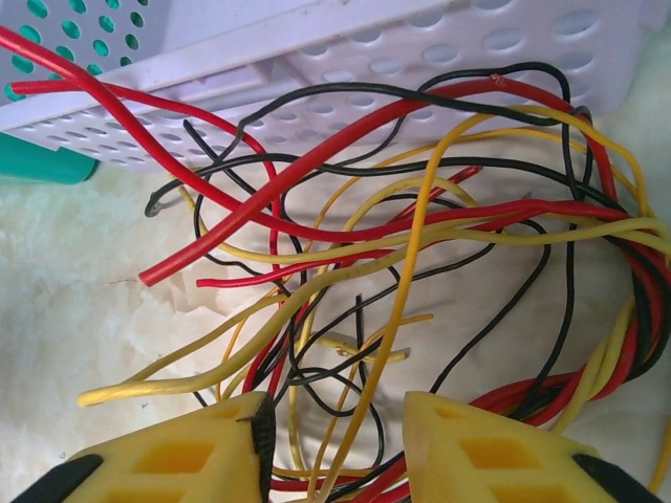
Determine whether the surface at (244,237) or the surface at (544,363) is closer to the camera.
surface at (544,363)

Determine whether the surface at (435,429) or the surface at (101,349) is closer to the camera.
surface at (435,429)

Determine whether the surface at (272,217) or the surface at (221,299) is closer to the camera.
surface at (272,217)

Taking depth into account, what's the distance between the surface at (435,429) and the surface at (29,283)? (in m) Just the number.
0.306

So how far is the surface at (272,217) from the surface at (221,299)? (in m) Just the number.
0.106

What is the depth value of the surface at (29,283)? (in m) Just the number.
0.278

